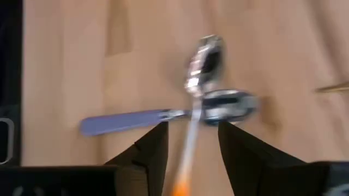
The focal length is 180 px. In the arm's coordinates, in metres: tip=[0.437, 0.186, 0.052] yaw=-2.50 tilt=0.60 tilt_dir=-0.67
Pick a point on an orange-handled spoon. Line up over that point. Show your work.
Orange-handled spoon: at (197, 82)
Where the gripper would land: (200, 131)
Gap right in the picture ≈ 0.000 m
Gap up in the picture ≈ 0.044 m
Picture right, in the arm's axes = (cos(yaw), sin(yaw)) = (cos(-2.50), sin(-2.50)) = (-0.801, -0.598)
Picture up, in the arm's axes = (-sin(yaw), cos(yaw)) = (0.598, -0.801)
Move = gap right · picture right + gap up · picture up = 0.000 · (-0.801, -0.598) + 0.044 · (0.598, -0.801) = (0.026, -0.035) m
Target = tip + move = (0.437, 0.186) + (0.026, -0.035) = (0.463, 0.151) m
Distance to move = √(0.026² + (-0.035)²) = 0.044 m
Lined up before the move (within 0.02 m)? 0.044 ≥ 0.02, so no
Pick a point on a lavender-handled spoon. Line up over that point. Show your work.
Lavender-handled spoon: at (128, 121)
Where the gripper would land: (200, 131)
Gap right in the picture ≈ -0.068 m
Gap up in the picture ≈ 0.009 m
Picture right, in the arm's axes = (cos(yaw), sin(yaw)) = (cos(-2.50), sin(-2.50)) = (-0.801, -0.598)
Picture up, in the arm's axes = (-sin(yaw), cos(yaw)) = (0.598, -0.801)
Move = gap right · picture right + gap up · picture up = -0.068 · (-0.801, -0.598) + 0.009 · (0.598, -0.801) = (0.060, 0.033) m
Target = tip + move = (0.437, 0.186) + (0.060, 0.033) = (0.497, 0.219) m
Distance to move = √(0.060² + 0.033²) = 0.068 m
Lined up before the move (within 0.02 m)? 0.068 ≥ 0.02, so no
